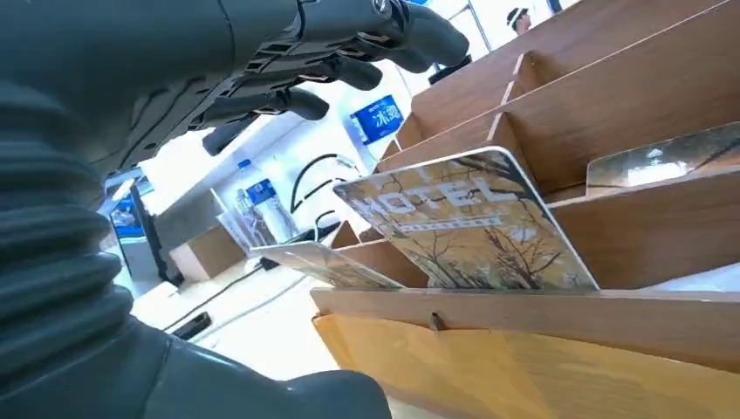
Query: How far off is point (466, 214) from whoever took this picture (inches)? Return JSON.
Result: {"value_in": 3.8}
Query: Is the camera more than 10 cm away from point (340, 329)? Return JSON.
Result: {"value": true}
